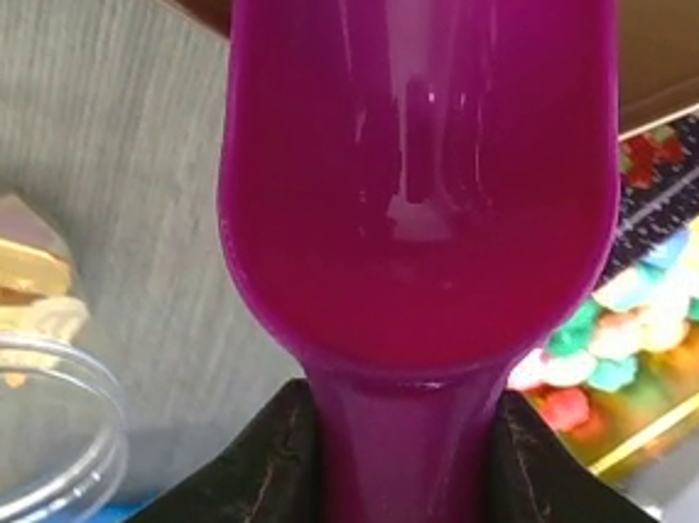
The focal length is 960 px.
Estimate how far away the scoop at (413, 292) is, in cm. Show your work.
True size: about 4.3 cm
Opposite edges: (241, 292), (587, 292)
Apparent size = 587 - 241 = 346 px
Depth = focal length * true size / apparent size = 960 * 4.3 / 346 = 11.9 cm
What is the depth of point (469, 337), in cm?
11.6
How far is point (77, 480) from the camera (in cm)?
25.8
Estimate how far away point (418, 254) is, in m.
0.12
